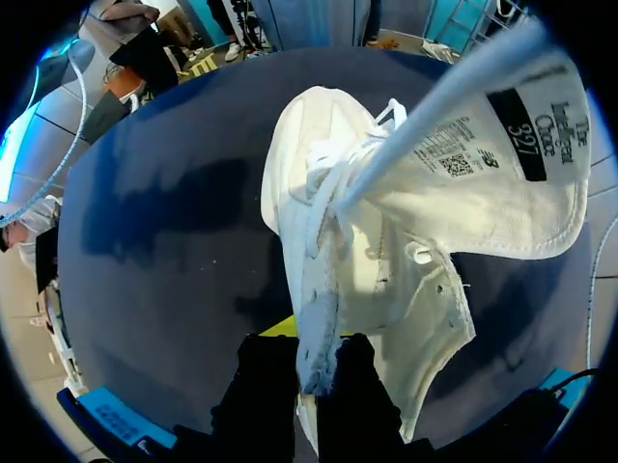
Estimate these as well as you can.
Checking: how far is pixel x=163, y=259 from my camera right now? In centimetres, please. Return JSON. Answer: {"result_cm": 20.0}
Can you measure pixel x=164, y=106 to pixel x=163, y=259? In centimetres, please. Return JSON. Answer: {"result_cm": 26.6}
What's the z-distance of pixel x=270, y=68 from the camera? In centimetres, please. Return JSON. Answer: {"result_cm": 21.4}
What's the z-distance of pixel x=401, y=92 from the camera? In centimetres, please. Return JSON. Answer: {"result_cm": 19.0}
What's the z-distance of pixel x=156, y=164 from the camera? In centimetres, please. Return JSON. Answer: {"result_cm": 21.8}
Check if pixel x=154, y=357 is closer to camera than pixel x=164, y=106. Return JSON. Answer: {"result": true}
